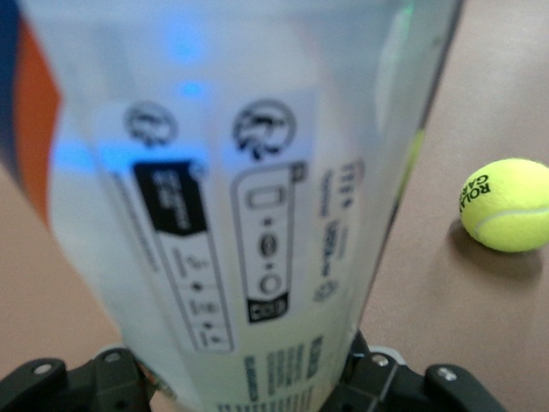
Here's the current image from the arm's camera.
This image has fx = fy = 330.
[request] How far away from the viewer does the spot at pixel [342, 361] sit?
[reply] 0.10 meters
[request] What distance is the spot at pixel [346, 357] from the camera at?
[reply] 0.12 meters
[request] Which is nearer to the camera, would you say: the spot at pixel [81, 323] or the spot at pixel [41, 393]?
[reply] The spot at pixel [41, 393]
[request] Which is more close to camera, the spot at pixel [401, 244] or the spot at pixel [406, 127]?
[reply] The spot at pixel [406, 127]
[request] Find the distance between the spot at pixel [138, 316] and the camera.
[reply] 0.07 meters
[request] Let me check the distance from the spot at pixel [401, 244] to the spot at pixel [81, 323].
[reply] 0.24 meters
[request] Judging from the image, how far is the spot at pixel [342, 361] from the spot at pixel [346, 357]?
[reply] 0.02 meters
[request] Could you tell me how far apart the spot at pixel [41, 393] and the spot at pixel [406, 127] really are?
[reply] 0.12 meters
